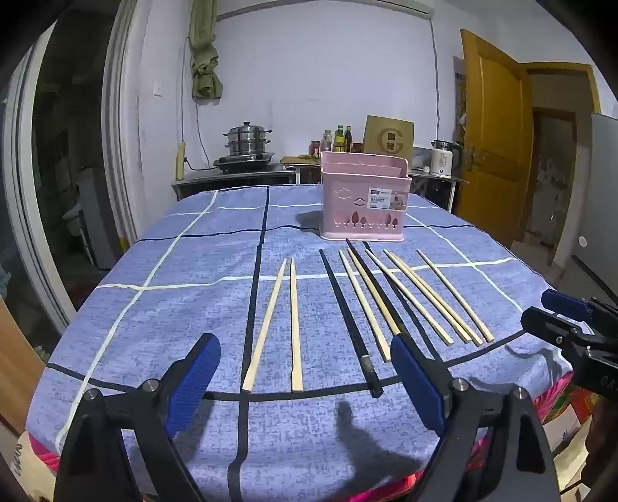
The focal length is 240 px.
How much further away from here is the pink plastic holder near (364, 197) than the blue checked tablecloth near (173, 309)?
12.0 centimetres
Where along the depth axis is the spot at (444, 136), counting from the camera?
146.0 centimetres
which one closer to camera, the spot at (481, 181) or the spot at (467, 363)?
The spot at (467, 363)
For my depth test, please say which of the spot at (424, 151) and the spot at (288, 201) is the farther object.
The spot at (424, 151)
